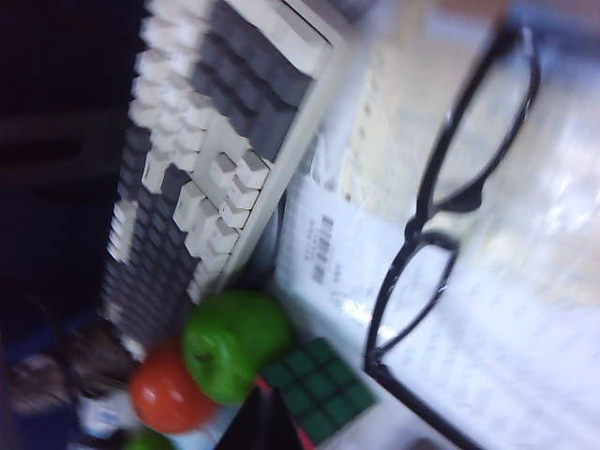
How far is the fingertip position from the green apple located at (235,342)?
~195 mm.
